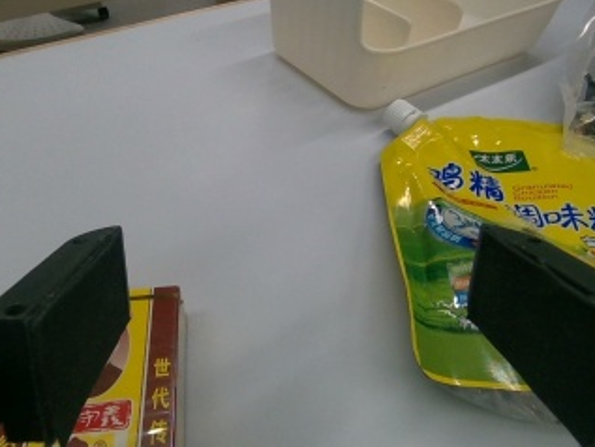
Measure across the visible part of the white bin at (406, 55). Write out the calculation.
True size: about 20.4 cm
Edges: (278, 52), (518, 52)
Size in pixels = 518 - 278 = 240 px
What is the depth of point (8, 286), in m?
0.198
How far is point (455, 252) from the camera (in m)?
0.176
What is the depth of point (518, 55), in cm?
36.3
